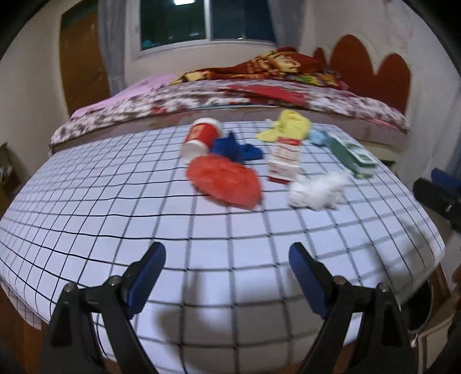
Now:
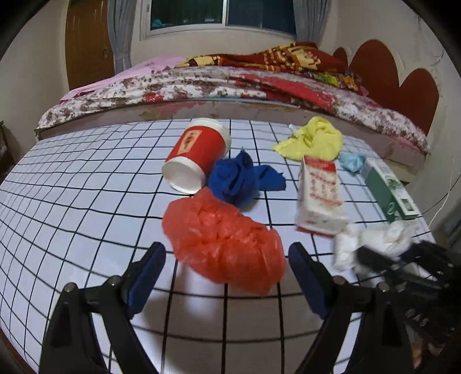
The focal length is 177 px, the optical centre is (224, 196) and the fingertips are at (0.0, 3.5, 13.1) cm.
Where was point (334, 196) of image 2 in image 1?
[294, 157]
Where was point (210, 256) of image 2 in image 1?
[216, 178]
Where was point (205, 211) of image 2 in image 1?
[211, 159]
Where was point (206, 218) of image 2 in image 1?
[212, 162]
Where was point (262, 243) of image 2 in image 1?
[244, 173]
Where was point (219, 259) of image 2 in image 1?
[221, 179]
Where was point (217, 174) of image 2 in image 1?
[216, 147]
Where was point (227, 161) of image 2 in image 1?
[222, 139]
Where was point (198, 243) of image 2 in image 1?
[209, 172]
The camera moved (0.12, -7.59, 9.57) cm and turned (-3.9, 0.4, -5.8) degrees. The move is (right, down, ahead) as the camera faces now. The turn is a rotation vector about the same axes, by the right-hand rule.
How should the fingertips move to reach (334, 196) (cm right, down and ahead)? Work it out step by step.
Match in image 1: (294, 157)
Lens distortion: too large to triangulate
Depth ≈ 16.8 cm
Right of the camera ≈ 12.1 cm
Down from the camera ≈ 0.0 cm
Offset = (right, down, depth) - fingertips = (12.1, 0.0, 16.8) - (0.0, 3.5, 13.1) = (12.1, -3.5, 3.7) cm
Would closing now pinch that exact spot? no
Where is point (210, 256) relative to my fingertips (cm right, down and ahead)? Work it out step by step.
Match in image 1: (216, 178)
Lens distortion: small
Without the rotation = (216, 178) rotated by (3.9, -0.4, 5.8) degrees = (217, 165)
Disparity in y = 165 - 256 = -91 px
Pixels from centre = 165 - 196 = -31 px
Depth = (focal length × move down - pixels from centre × move ahead) / disparity = (177 × (-7.59) - (-31) × 9.57) / (-91) = (-1343.43 - (-296.67)) / (-91) = -1046.76 / (-91) = 11.5 cm
Right of the camera ≈ -1.0 cm
Down from the camera ≈ 4.1 cm
Offset = (right, down, depth) - fingertips = (-1.0, 4.1, 11.5) - (0.0, 3.5, 13.1) = (-1.0, 0.6, -1.6) cm
Would closing now pinch that exact spot? yes
